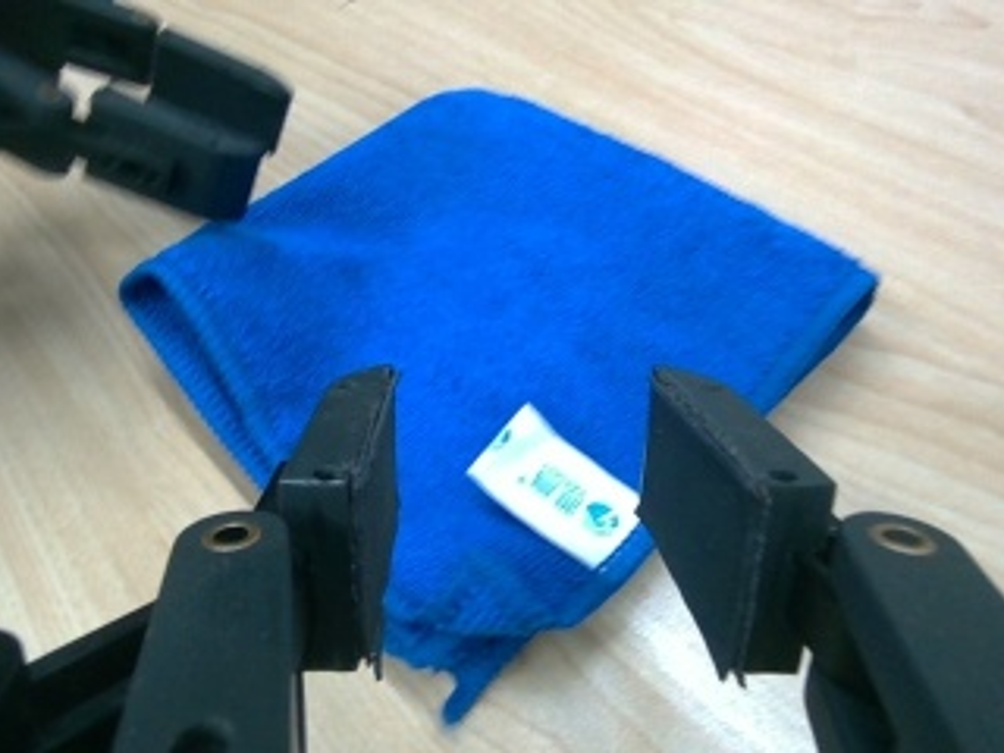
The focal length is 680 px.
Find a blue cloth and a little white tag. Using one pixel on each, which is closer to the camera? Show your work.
Blue cloth: pixel (494, 255), depth ≈ 20.0 cm
Little white tag: pixel (534, 475), depth ≈ 14.7 cm
Compare the depths: 14.7 < 20.0
Closer to the camera: little white tag
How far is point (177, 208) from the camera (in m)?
0.190
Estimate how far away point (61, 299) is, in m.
0.245
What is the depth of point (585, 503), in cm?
14.5
